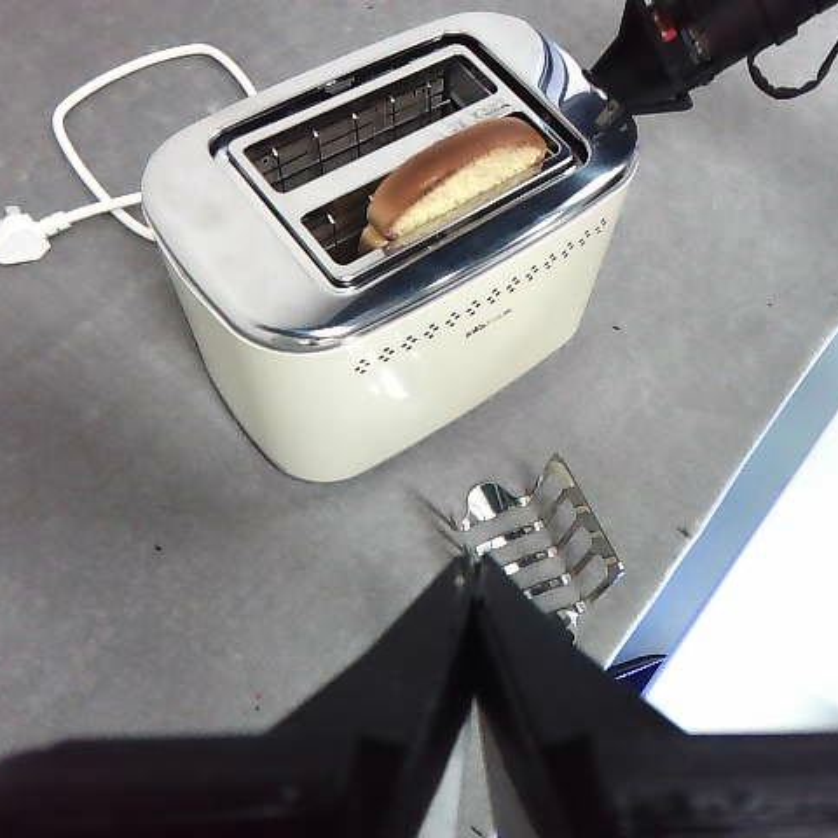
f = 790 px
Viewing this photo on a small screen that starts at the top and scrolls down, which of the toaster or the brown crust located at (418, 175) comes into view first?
The brown crust.
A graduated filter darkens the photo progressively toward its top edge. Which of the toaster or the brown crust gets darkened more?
The brown crust.
